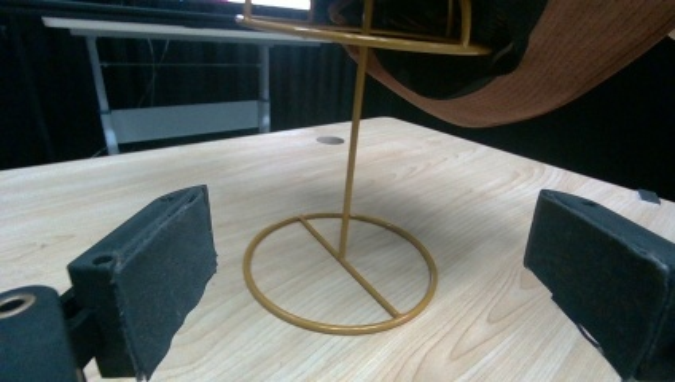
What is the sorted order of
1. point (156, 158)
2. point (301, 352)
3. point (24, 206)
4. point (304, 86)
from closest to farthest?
point (301, 352) < point (24, 206) < point (156, 158) < point (304, 86)

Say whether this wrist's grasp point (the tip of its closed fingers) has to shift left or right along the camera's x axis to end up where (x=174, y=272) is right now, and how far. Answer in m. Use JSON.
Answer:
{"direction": "left", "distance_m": 0.046}

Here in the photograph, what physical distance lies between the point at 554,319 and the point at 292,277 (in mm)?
198

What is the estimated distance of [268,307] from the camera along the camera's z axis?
0.787 feet

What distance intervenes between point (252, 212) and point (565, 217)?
31.5cm

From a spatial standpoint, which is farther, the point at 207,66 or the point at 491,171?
the point at 207,66

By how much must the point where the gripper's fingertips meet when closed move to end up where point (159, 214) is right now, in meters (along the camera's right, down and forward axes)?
(-0.049, -0.002, -0.036)

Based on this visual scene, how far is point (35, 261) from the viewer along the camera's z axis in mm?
267

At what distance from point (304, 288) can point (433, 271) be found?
0.357 ft

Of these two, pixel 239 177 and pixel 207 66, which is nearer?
pixel 239 177

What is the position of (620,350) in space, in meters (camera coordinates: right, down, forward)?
(0.055, 0.031, 0.067)

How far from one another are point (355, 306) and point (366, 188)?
210 millimetres

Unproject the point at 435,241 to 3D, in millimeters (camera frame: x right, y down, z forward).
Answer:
(96, 49, 339)

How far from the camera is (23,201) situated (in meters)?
0.35

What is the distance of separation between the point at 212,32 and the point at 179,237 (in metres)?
1.28

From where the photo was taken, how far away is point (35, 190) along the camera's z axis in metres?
0.37

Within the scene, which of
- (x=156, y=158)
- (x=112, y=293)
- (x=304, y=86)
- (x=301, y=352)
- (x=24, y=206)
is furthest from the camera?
(x=304, y=86)

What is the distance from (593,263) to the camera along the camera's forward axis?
7.4cm

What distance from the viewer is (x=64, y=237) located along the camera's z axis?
297 millimetres

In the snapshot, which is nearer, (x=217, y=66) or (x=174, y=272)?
(x=174, y=272)

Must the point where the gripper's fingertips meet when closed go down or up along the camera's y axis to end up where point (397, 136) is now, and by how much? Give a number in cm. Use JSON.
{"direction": "up", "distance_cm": 11.5}

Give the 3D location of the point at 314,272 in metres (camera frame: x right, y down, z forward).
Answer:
(-0.019, 0.066, 0.280)

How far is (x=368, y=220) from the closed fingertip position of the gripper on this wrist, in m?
0.25

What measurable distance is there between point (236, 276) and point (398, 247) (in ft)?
0.48

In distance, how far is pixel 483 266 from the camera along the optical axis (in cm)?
30.4

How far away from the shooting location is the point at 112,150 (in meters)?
1.52

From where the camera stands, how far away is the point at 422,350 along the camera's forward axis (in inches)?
8.57
